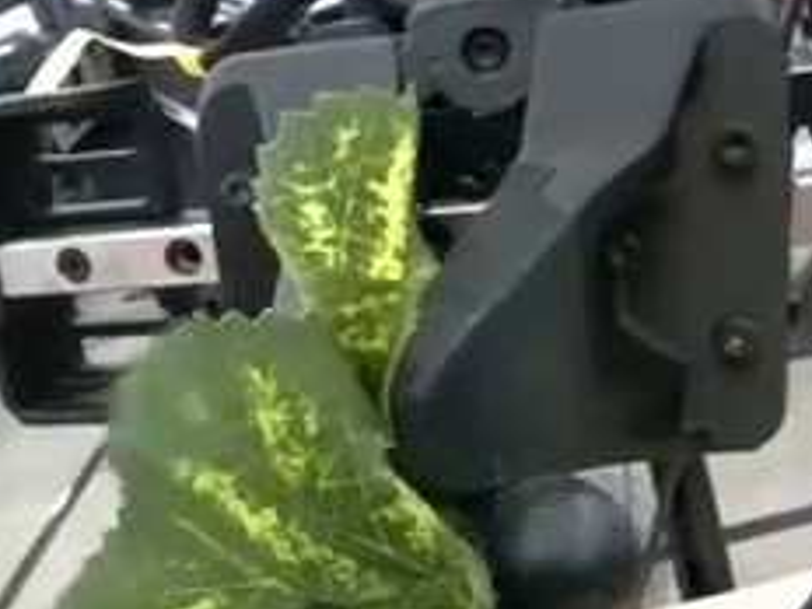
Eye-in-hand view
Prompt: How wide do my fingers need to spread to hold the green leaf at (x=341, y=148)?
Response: 0.014 m.

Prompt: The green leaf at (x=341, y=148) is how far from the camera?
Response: 0.121 m.

